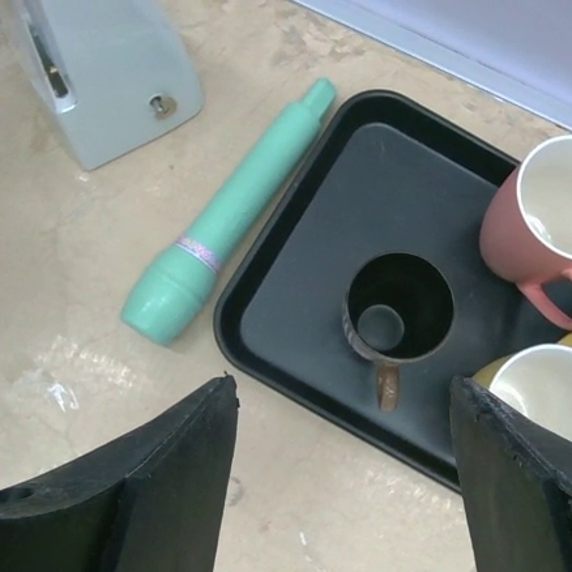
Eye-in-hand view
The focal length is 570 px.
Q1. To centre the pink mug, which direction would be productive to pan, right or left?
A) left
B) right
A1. B

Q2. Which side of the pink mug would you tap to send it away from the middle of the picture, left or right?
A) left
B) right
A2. A

